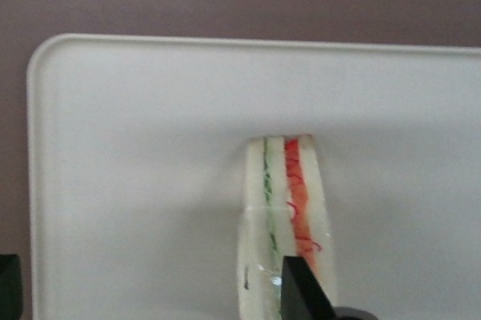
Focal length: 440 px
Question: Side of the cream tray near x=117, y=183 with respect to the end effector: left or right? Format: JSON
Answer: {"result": "left"}

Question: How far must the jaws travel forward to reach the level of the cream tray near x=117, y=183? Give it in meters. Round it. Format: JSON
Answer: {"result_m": 0.18}

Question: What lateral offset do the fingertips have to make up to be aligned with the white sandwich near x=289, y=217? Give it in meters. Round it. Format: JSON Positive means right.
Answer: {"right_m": 0.07}

